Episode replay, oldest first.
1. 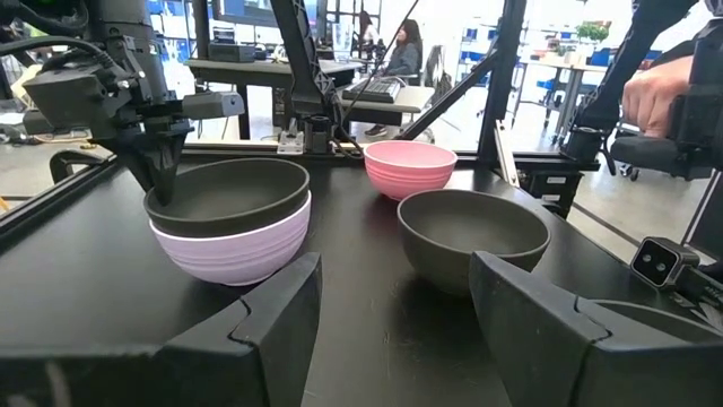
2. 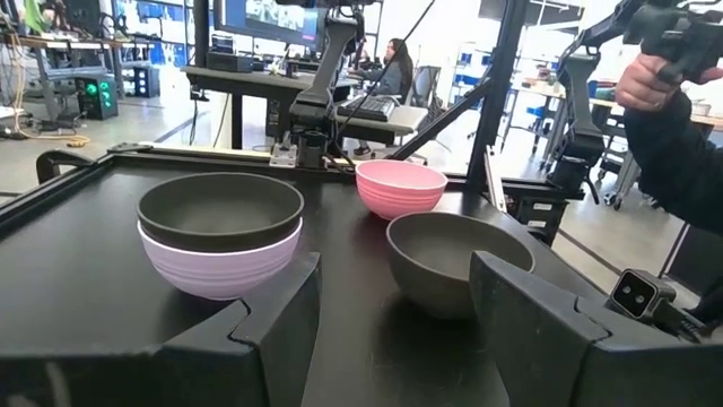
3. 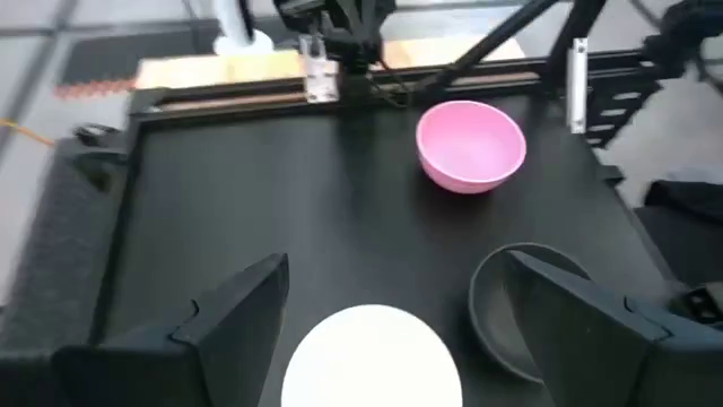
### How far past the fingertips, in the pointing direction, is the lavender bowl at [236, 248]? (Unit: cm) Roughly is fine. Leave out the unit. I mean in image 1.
18

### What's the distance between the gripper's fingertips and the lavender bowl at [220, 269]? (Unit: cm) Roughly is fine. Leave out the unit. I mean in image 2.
24

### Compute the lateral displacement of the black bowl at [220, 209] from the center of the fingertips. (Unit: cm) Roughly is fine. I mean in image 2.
left: 17

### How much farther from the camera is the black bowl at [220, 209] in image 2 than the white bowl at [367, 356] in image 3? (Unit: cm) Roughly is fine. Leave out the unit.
9

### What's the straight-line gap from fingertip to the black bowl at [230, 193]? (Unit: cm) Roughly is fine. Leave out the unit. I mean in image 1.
35

